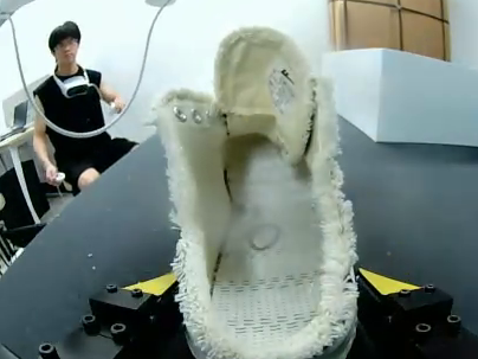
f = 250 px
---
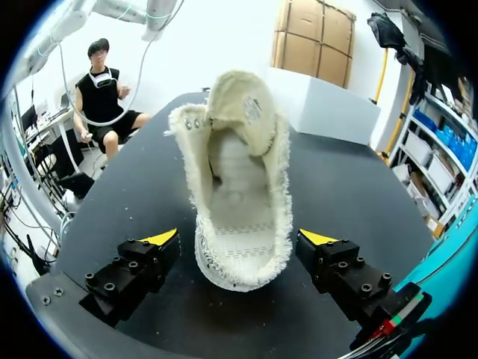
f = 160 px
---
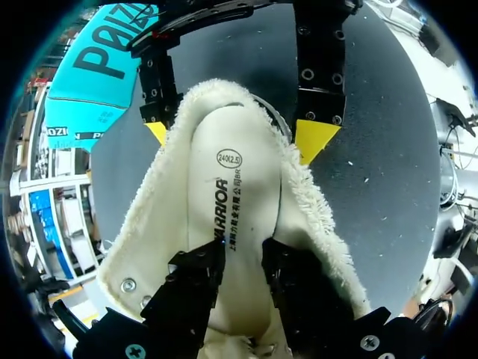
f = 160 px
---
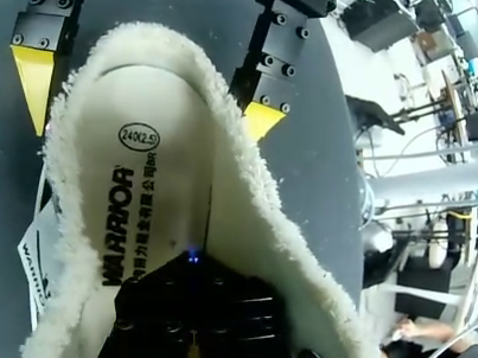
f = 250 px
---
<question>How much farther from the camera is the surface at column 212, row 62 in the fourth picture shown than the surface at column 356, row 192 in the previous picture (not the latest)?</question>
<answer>0.062 m.</answer>
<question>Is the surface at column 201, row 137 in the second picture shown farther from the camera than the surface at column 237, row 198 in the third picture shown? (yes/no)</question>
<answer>Yes.</answer>
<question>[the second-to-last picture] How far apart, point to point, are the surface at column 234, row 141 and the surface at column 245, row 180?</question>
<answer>0.025 m.</answer>
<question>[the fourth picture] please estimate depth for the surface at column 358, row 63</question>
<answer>1.764 m.</answer>
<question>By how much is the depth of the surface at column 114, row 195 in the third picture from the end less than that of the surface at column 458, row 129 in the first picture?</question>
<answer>0.138 m.</answer>
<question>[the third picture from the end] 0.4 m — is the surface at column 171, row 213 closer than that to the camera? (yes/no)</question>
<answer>Yes.</answer>
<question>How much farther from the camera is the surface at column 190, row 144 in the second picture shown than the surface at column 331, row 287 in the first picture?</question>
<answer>0.045 m.</answer>
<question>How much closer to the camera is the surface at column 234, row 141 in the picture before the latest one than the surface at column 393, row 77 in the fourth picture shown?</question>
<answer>2.128 m.</answer>
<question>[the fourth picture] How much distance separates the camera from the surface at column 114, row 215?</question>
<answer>0.093 m.</answer>
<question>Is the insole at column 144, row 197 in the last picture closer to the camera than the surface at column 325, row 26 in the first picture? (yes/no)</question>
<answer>Yes.</answer>
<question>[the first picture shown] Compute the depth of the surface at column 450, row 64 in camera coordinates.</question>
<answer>0.255 m.</answer>
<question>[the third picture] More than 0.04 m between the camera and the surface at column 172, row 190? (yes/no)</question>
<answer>Yes.</answer>
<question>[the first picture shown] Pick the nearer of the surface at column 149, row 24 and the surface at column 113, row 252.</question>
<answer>The surface at column 113, row 252.</answer>
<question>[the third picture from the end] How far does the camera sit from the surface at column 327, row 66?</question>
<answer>1.025 m.</answer>
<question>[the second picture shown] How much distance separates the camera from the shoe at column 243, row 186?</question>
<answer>0.180 m.</answer>
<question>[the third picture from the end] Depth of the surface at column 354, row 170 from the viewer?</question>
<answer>0.261 m.</answer>
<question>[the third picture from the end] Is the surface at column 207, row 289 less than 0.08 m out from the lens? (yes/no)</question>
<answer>No.</answer>
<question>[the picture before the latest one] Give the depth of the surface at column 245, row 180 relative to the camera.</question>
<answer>0.097 m.</answer>
